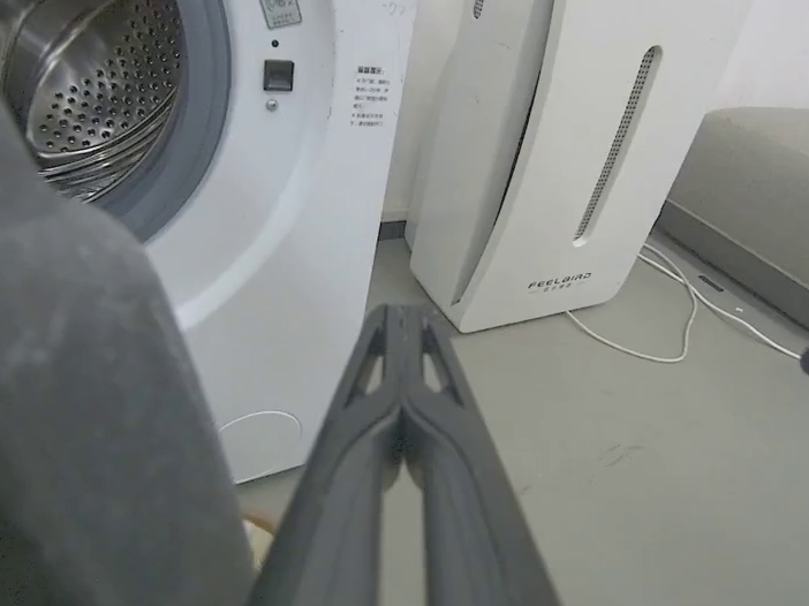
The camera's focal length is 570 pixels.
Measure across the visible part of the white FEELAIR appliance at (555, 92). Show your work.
Actual span: about 39.6 cm
Opposite edges: (448, 64), (696, 129)
Span in pixels = sqrt((696 - 448)^2 + (129 - 64)^2) = 256 px
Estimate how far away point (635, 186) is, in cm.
89.4
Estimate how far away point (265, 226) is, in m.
0.48
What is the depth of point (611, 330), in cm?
109.5
